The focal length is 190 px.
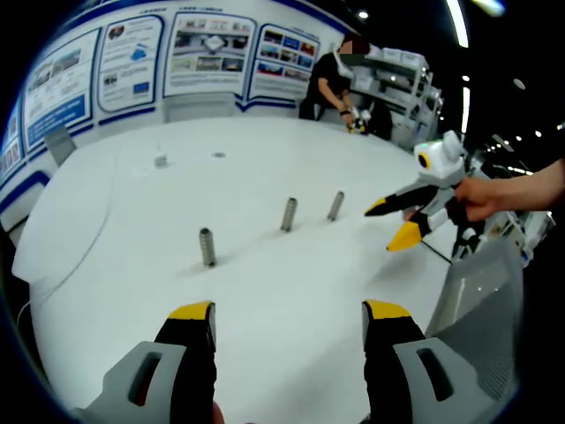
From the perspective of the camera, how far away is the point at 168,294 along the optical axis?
17.4 centimetres

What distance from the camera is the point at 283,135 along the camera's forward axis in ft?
2.530

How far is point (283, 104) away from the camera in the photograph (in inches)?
90.36

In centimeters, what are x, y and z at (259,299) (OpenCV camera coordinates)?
(-3.0, 9.5, 20.1)

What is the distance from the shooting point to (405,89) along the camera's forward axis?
2.537m

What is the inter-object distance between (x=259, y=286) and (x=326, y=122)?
158.0cm

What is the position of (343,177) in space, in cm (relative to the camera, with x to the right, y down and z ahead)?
(17.0, -11.5, 52.2)

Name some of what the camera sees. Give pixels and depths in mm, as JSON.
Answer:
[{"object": "white table", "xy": [133, 203], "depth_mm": 271}, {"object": "person", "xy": [331, 84], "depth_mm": 1183}]

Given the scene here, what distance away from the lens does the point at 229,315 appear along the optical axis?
17.6 centimetres

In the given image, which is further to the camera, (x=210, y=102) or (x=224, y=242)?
(x=210, y=102)

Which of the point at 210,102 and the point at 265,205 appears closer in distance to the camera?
the point at 265,205

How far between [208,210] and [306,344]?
0.825 feet

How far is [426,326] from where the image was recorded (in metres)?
0.184

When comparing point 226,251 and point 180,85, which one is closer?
point 226,251

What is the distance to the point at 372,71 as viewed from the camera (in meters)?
2.601

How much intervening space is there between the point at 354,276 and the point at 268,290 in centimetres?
12.5

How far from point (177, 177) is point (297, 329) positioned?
0.379 metres

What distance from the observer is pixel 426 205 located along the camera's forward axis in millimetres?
203
